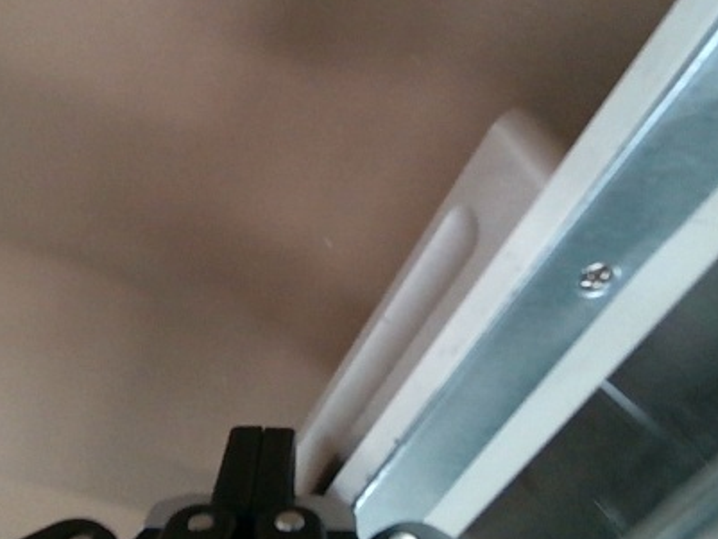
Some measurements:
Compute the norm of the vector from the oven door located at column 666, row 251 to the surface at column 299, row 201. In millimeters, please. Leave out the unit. 114
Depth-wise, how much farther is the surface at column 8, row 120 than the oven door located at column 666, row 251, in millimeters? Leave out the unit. 68
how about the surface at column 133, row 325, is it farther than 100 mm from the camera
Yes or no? Yes.
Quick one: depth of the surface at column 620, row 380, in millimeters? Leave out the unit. 242
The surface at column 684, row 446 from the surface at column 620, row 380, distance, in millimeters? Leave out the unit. 32
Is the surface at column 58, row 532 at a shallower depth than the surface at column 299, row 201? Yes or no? Yes.
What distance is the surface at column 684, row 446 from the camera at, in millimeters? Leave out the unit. 245
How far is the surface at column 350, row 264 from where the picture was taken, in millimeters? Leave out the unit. 224
